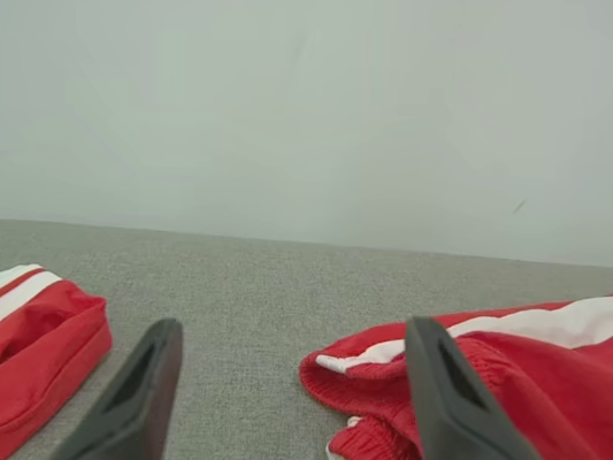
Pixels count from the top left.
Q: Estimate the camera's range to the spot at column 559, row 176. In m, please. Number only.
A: 0.591
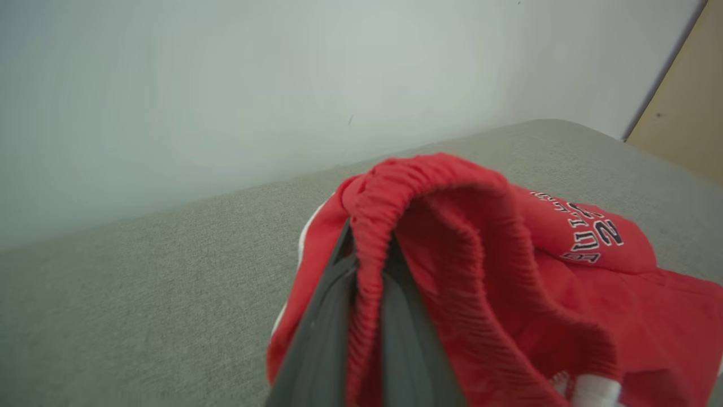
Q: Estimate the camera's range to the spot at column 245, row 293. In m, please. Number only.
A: 0.189
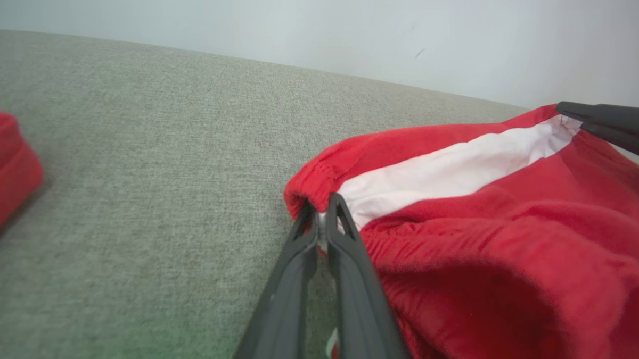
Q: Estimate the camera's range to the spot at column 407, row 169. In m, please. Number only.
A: 0.133
